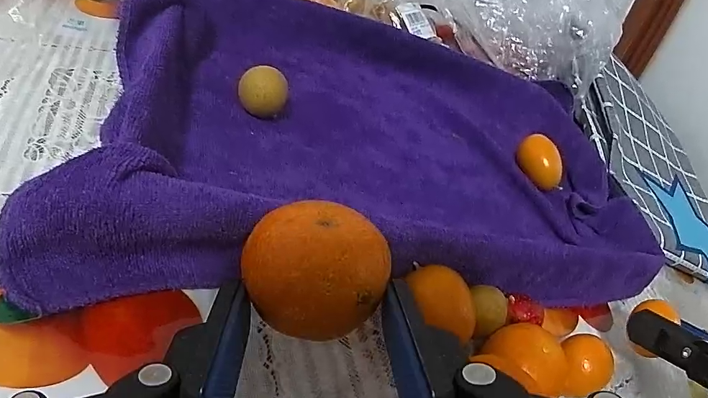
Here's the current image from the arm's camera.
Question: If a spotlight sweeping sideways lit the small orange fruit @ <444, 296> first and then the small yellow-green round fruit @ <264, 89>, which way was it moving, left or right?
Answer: left

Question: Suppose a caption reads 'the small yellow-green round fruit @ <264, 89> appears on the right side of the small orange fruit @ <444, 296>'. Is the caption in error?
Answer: yes

